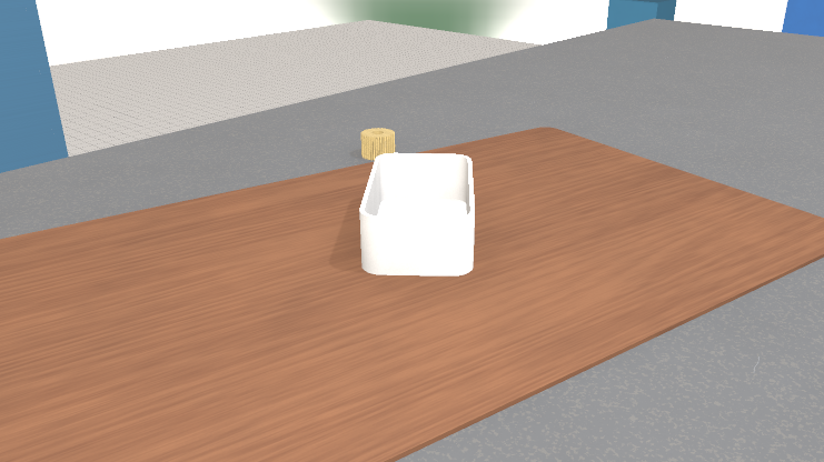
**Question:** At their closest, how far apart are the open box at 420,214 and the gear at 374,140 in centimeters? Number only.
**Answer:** 9.4

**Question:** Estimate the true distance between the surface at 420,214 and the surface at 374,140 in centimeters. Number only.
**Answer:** 13.1

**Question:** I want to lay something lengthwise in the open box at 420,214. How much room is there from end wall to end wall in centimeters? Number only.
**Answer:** 10.7

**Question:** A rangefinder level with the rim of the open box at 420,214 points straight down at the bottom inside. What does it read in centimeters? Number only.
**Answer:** 3.2

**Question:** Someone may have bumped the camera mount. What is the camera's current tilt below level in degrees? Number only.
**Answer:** 24

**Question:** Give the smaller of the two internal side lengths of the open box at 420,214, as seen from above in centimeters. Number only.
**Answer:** 5.8

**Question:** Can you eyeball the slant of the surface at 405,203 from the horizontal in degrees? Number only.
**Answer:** 1

